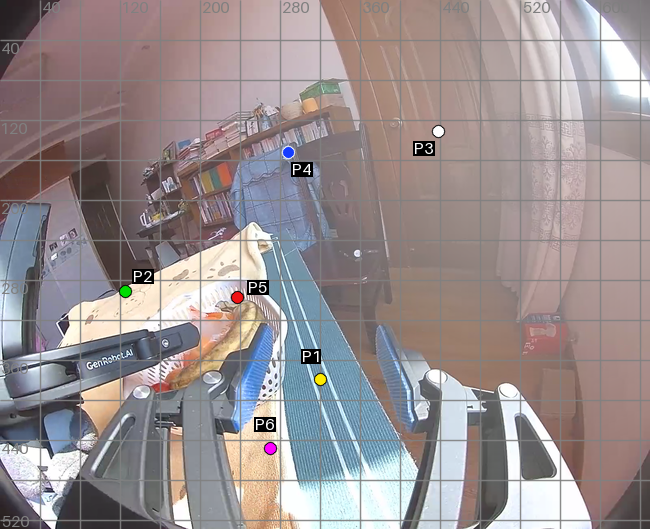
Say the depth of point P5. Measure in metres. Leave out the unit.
0.282

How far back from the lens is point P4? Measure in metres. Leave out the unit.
1.165

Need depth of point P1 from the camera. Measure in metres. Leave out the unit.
0.221

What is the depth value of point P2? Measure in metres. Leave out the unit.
0.512

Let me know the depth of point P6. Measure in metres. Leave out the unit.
0.157

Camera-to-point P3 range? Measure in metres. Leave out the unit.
1.115

